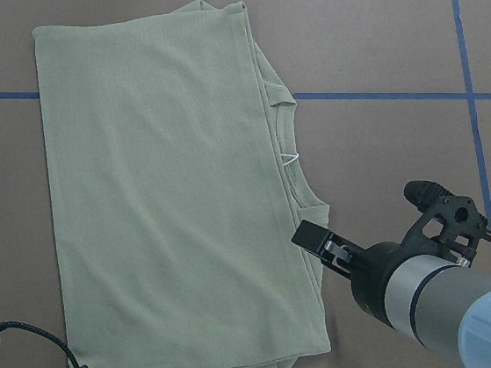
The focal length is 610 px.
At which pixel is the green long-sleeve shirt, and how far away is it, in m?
(179, 197), 0.832 m
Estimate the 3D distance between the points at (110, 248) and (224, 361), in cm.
20.6
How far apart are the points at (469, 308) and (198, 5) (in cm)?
64.3
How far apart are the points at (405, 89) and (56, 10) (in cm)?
54.1
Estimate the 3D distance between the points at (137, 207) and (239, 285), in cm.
17.0
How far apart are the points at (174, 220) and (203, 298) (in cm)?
10.9
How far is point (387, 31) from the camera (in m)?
0.939
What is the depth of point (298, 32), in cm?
93.7
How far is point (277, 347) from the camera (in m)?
0.758
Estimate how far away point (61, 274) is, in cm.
80.0
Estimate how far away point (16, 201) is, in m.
0.841
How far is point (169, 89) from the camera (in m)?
0.890
